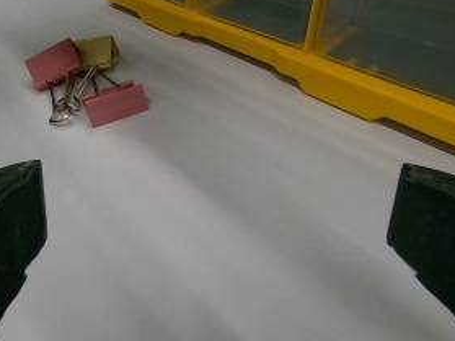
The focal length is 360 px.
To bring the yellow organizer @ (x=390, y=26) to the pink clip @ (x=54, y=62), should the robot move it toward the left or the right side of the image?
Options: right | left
left
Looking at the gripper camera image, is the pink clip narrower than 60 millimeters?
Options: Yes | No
Yes
